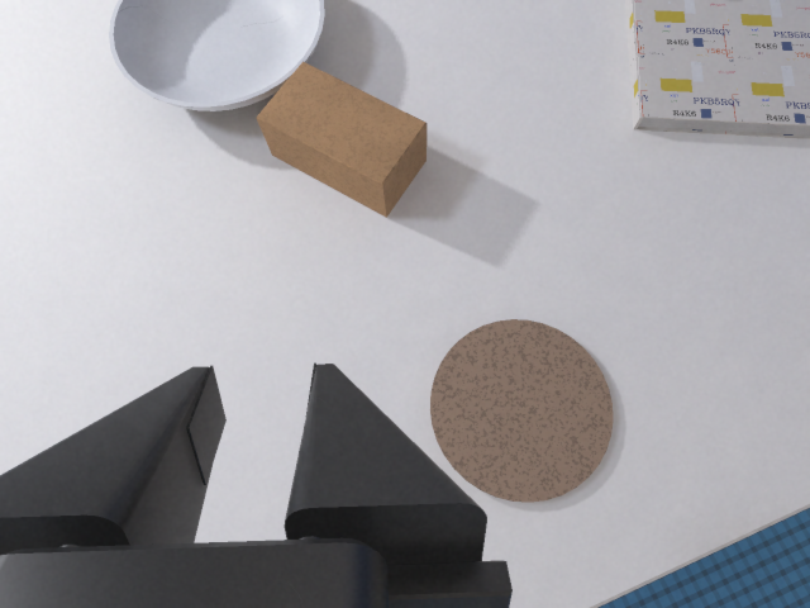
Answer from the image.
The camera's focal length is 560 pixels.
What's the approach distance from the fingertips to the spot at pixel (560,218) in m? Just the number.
0.21
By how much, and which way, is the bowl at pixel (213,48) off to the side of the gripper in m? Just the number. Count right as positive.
-0.09
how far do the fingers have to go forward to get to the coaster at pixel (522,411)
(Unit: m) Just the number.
0.12
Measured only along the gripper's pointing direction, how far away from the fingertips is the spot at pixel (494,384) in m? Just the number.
0.13
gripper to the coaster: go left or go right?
right
